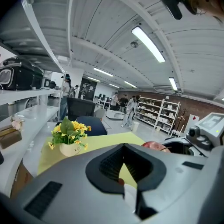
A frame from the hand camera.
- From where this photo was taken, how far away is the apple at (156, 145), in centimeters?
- About 10.5 cm
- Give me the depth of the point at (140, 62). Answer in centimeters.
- About 218.4 cm
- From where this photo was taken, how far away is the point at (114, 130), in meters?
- About 2.383 m
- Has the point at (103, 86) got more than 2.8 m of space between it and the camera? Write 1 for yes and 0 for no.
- 1
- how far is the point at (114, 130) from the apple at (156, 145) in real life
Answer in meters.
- About 2.361 m
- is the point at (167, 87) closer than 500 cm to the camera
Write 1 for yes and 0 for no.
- 1
